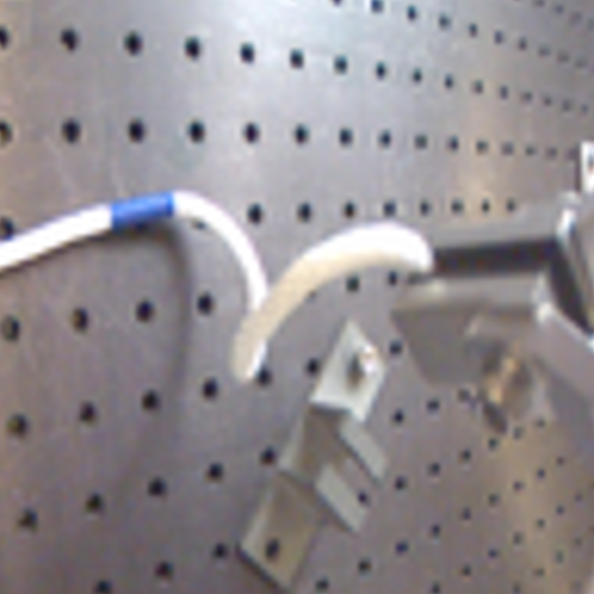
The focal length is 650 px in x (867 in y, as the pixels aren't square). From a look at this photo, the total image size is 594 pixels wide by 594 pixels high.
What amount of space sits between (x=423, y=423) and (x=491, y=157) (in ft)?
0.399

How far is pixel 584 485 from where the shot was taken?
1.399ft

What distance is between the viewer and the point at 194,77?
0.803ft

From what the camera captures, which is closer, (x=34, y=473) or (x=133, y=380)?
(x=34, y=473)

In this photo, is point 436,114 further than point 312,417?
Yes

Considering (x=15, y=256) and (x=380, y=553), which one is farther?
(x=380, y=553)

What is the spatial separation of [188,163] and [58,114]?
53mm

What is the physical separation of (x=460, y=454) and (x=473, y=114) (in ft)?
0.464

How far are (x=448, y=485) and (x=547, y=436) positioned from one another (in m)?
0.100

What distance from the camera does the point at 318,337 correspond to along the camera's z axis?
0.924 feet

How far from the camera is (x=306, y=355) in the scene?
0.912 ft

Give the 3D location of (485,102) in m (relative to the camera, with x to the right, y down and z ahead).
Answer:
(0.107, -0.083, 0.352)

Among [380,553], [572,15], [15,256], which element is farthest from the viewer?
[572,15]

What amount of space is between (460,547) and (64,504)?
220mm

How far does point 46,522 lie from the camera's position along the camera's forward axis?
21.0 centimetres

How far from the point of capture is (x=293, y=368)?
0.898 feet

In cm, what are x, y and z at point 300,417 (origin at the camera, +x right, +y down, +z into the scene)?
(0.1, 3.9, 27.6)

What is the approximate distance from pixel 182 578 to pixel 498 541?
20.5 centimetres

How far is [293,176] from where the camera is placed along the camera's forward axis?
27.3 centimetres

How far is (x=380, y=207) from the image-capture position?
0.995ft

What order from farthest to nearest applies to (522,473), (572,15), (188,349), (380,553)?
(572,15) > (522,473) > (380,553) > (188,349)

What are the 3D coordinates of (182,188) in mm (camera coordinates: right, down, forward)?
(-43, -31, 242)

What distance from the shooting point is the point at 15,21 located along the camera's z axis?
202 millimetres
